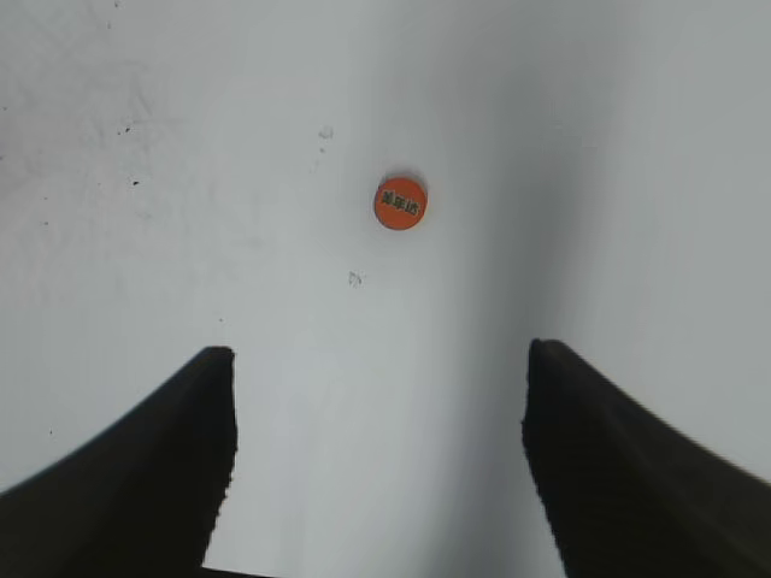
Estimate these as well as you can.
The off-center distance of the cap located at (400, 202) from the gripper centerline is 1.4 cm right.
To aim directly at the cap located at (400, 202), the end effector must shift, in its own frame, down.
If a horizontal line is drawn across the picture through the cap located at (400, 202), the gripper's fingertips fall below it.
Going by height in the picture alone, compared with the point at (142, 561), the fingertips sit higher.
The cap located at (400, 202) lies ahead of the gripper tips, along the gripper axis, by 21.2 cm.
